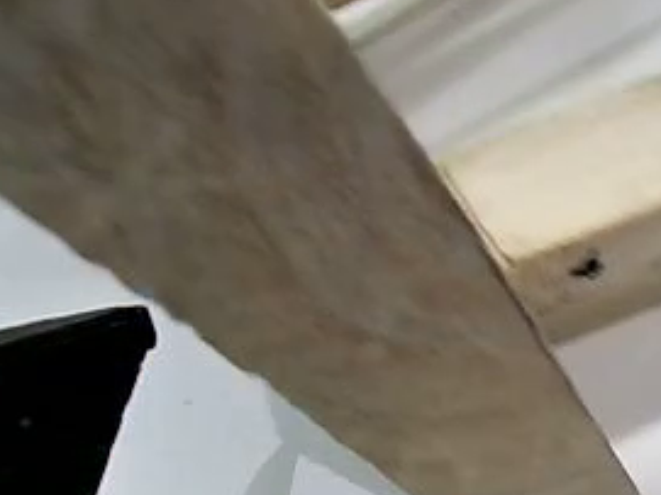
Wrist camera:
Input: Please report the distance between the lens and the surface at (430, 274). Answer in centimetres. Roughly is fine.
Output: 7
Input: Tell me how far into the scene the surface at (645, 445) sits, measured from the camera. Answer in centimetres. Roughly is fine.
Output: 12
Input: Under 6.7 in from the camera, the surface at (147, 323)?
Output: Yes
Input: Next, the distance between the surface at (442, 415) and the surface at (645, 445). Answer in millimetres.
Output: 59
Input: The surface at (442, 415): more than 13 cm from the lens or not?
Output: No
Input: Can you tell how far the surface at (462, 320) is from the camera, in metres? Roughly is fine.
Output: 0.08
